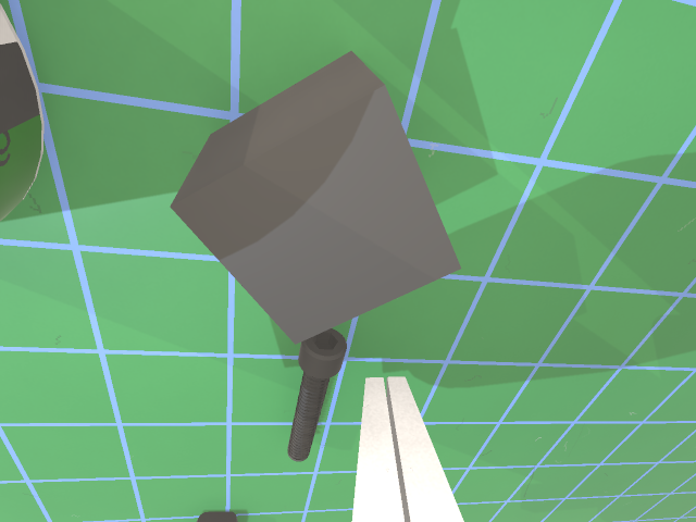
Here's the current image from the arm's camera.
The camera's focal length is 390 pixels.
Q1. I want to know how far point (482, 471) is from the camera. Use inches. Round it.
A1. 7 inches

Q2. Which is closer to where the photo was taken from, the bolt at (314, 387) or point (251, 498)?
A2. the bolt at (314, 387)

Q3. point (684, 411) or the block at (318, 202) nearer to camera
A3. the block at (318, 202)

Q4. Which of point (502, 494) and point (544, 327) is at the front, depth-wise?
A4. point (544, 327)

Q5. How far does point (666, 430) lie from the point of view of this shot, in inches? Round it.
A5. 7 inches

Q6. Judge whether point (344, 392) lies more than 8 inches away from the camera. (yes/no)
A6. no

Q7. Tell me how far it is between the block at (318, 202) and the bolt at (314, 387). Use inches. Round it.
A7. 3 inches

